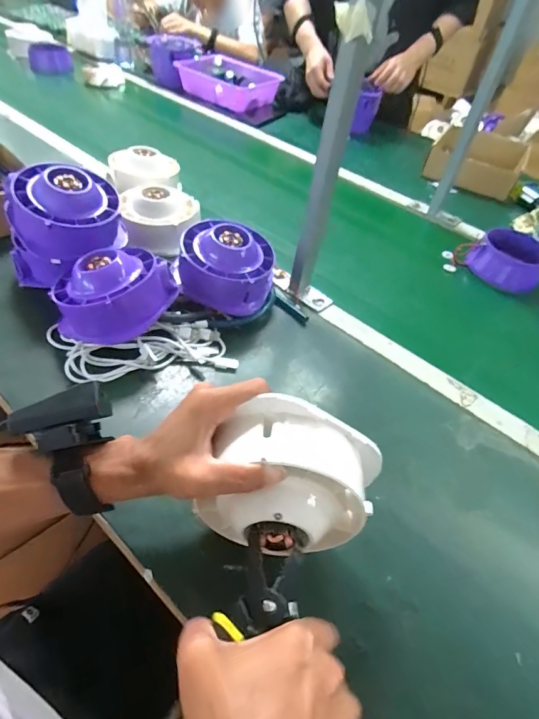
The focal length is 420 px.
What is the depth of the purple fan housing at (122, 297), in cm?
52.2
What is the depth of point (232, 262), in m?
0.533
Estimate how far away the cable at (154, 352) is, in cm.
51.8
